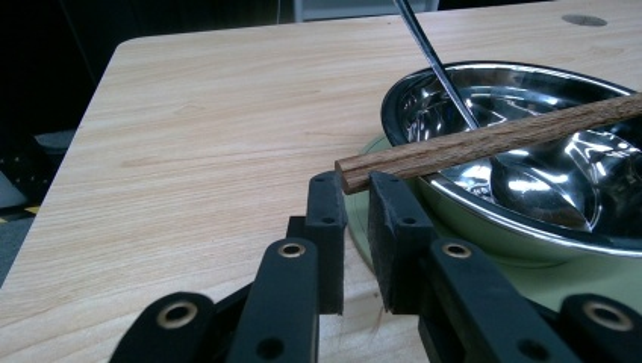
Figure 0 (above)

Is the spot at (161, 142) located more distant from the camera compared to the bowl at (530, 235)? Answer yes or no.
Yes.
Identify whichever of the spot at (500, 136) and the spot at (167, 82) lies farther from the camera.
spot at (167, 82)
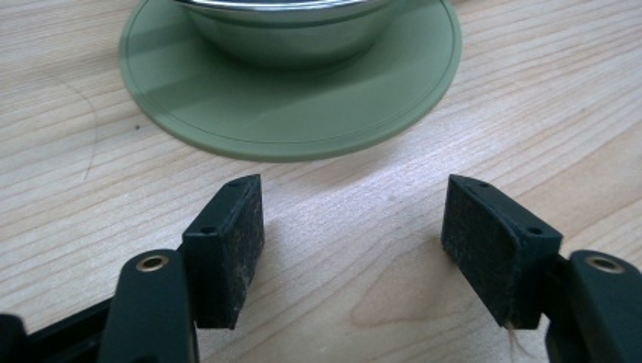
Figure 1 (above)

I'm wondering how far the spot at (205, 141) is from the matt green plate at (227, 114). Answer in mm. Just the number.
15
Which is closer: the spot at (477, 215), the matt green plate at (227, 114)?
spot at (477, 215)
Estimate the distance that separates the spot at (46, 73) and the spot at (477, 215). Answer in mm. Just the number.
185
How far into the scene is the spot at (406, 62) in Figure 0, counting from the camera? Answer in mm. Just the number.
315
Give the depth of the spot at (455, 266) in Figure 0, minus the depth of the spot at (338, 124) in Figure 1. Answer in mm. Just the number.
-61
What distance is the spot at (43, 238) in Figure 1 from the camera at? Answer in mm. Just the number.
108
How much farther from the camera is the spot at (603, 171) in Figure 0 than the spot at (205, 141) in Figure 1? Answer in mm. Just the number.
34
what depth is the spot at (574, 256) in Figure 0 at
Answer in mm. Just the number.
143
